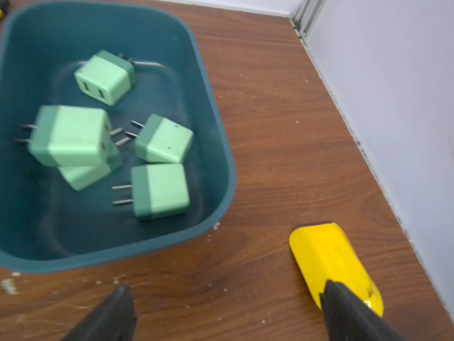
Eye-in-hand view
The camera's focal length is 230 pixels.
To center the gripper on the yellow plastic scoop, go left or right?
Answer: Right.
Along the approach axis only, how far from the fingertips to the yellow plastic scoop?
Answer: Roughly 10.2 centimetres.
